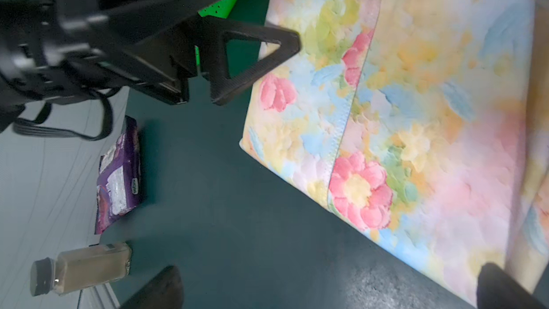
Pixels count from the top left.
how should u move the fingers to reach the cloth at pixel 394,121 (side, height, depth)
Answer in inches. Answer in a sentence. Measured from the fingertips in the gripper frame, the cloth at pixel 394,121 lies 1.8 inches to the right, 0.1 inches up and 4.1 inches forward.
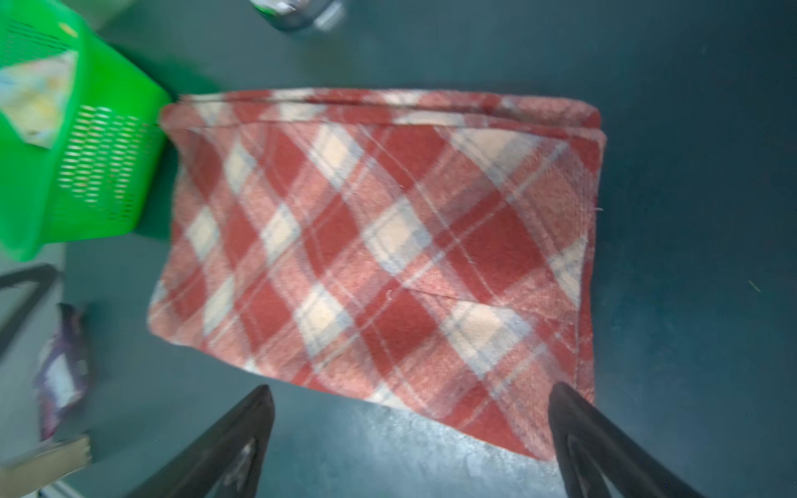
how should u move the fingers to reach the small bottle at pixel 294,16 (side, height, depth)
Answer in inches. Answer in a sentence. Measured from the fingertips in the gripper frame, the small bottle at pixel 294,16 lies 4.3 inches to the left, 6.1 inches up and 11.1 inches forward.
